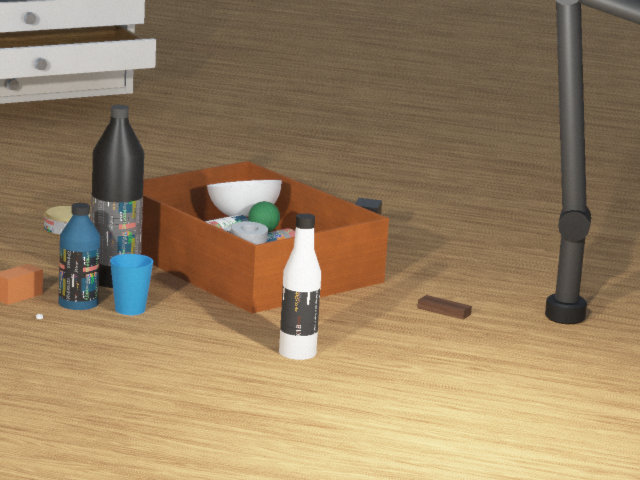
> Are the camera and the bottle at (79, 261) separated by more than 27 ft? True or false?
false
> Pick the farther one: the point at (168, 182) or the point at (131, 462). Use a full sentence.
As for the point at (168, 182) and the point at (131, 462), the farther away is the point at (168, 182).
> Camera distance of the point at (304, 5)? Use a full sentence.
Seen from the camera, the point at (304, 5) lies at a depth of 19.2 ft.
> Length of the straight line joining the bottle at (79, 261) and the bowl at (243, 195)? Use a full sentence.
Taking depth into account, the bottle at (79, 261) and the bowl at (243, 195) are 1.3 ft apart.
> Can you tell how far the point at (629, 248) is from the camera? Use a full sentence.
The range from the camera to the point at (629, 248) is 13.0 ft.
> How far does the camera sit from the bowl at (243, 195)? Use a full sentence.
From the lens, the bowl at (243, 195) is about 12.2 ft away.
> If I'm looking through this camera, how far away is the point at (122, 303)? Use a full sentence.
The range from the camera to the point at (122, 303) is 11.3 ft.
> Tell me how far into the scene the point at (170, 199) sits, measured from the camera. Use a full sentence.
In camera coordinates, the point at (170, 199) has a depth of 12.6 ft.
